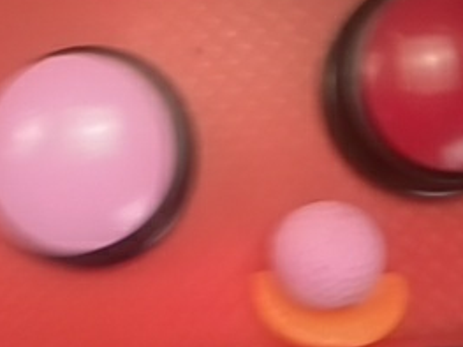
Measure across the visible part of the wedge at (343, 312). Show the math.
Physical size: about 5.8 cm
Opposite edges: (255, 311), (405, 313)
Size in the image = sqrt((405 - 255)^2 + (313 - 311)^2) = 150 px
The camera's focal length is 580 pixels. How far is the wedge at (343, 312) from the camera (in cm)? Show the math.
Distance = focal length * physical size / size in the image = 580 * 5.8 / 150 = 22.4 cm
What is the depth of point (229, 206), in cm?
23.6
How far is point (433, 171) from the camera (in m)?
0.21
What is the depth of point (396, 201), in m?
0.23
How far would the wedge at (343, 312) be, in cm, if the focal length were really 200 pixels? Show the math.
Distance = focal length * physical size / size in the image = 200 * 5.8 / 150 = 7.7 cm
